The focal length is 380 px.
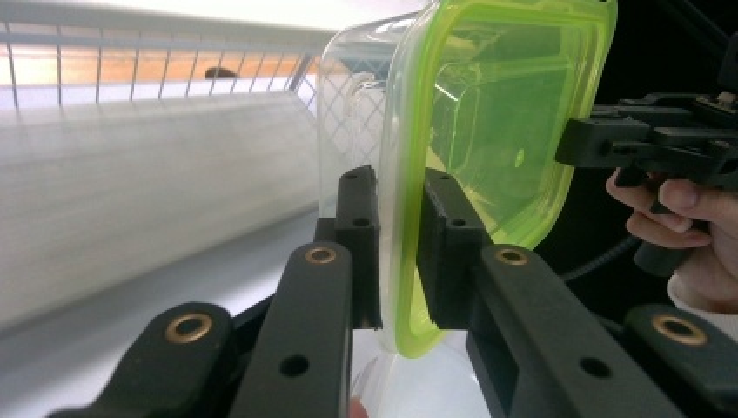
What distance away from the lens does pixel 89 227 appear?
0.813ft

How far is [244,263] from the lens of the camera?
31.0 centimetres

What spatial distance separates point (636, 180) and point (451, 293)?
195 millimetres

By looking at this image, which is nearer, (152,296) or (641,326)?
(641,326)

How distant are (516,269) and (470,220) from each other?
0.051 feet

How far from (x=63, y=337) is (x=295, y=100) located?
12.88 inches

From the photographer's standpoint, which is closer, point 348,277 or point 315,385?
point 315,385

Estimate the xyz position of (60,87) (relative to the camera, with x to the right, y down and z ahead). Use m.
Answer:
(-0.237, -0.093, 0.289)

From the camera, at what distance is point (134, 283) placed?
0.846ft

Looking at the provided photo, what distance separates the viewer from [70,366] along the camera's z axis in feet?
0.701

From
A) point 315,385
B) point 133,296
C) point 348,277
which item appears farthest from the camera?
point 133,296

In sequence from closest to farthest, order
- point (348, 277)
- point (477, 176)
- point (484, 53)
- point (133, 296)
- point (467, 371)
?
1. point (348, 277)
2. point (484, 53)
3. point (477, 176)
4. point (133, 296)
5. point (467, 371)

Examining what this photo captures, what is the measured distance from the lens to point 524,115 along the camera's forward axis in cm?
18.7

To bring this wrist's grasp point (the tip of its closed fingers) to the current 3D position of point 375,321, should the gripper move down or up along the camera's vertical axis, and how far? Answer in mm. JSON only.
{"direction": "down", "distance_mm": 20}

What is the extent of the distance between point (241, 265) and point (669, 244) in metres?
0.300

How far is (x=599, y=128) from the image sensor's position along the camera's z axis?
0.177m

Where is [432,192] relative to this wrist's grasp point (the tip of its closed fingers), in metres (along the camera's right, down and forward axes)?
(0.006, -0.011, -0.016)

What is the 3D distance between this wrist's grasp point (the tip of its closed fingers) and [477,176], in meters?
0.098

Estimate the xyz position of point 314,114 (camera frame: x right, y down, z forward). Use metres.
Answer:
(-0.065, -0.115, 0.460)

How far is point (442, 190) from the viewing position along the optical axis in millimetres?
98

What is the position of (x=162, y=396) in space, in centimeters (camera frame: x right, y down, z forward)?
(-2.6, 2.4, 4.7)

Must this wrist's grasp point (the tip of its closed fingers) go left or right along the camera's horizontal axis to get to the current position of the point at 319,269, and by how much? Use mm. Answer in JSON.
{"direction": "left", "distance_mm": 20}

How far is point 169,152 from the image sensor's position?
1.036ft

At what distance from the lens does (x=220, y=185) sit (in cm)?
32.4

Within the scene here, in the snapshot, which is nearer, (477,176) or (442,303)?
(442,303)

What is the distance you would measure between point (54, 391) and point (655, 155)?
336mm

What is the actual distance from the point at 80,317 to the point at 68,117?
0.156 metres
